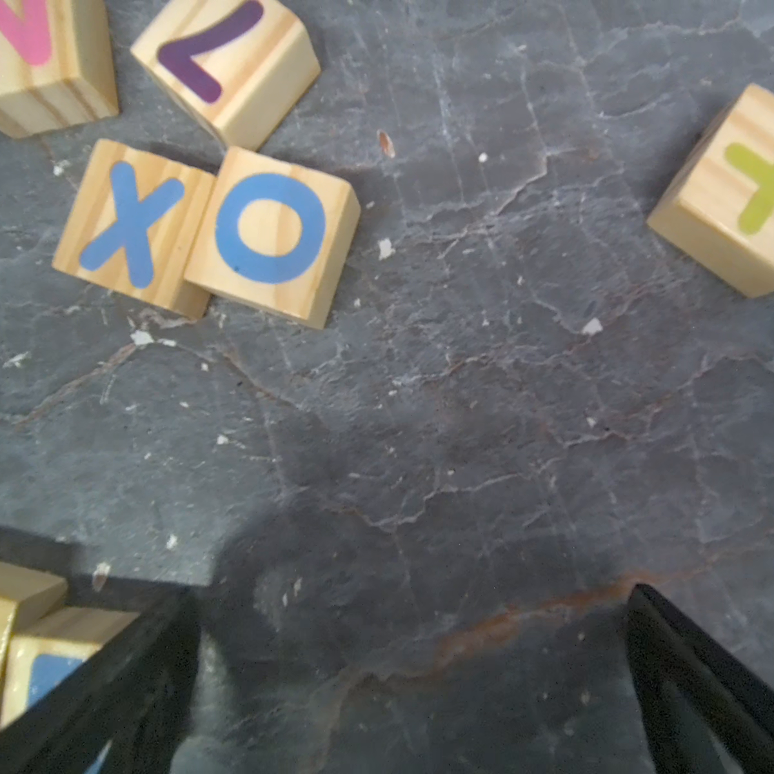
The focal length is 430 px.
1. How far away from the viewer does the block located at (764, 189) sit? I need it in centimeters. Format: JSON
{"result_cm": 9.0}
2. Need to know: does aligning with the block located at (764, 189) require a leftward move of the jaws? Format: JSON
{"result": false}
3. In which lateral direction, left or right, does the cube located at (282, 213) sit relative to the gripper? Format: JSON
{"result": "left"}
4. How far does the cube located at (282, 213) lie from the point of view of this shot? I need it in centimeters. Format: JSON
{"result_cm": 9.5}
